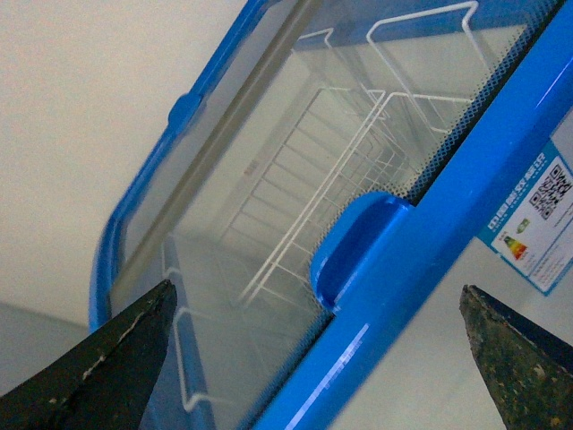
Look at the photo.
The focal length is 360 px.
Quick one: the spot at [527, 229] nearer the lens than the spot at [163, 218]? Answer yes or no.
yes

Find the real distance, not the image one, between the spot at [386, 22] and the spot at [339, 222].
The spot at [339, 222] lies at a distance from the spot at [386, 22] of about 30.0 cm.

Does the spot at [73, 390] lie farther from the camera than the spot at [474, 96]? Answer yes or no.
no

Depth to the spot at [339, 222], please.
Measured from the camera, the spot at [339, 222] is 21.7 cm away.

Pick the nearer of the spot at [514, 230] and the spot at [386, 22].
In the comparison between the spot at [514, 230] and the spot at [386, 22], the closer to the camera is the spot at [514, 230].

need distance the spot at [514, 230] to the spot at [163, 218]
The real-world distance between the spot at [514, 230] and the spot at [163, 218] is approximately 33.3 cm.

